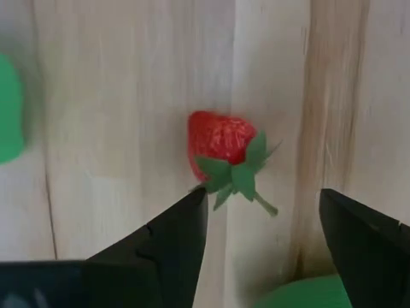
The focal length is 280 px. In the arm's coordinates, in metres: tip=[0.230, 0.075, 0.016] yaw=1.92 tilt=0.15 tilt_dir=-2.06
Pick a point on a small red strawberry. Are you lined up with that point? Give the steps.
Small red strawberry: at (223, 146)
Where the gripper would land: (272, 177)
Error right in the image ≈ -0.021 m
Error up in the image ≈ 0.019 m
Image right, in the arm's axes = (cos(yaw), sin(yaw)) = (cos(1.92), sin(1.92)) = (-0.342, 0.940)
Image up, in the arm's axes = (-sin(yaw), cos(yaw)) = (-0.940, -0.342)
Move = error right · image right + error up · image up = -0.021 · (-0.342, 0.940) + 0.019 · (-0.940, -0.342) = (-0.011, -0.026) m
New position = tip + move = (0.230, 0.075) + (-0.011, -0.026) = (0.219, 0.049) m
Distance to move = √((-0.011)² + (-0.026)²) = 0.028 m
Lined up (within 0.02 m)? 0.028 ≥ 0.02, so no
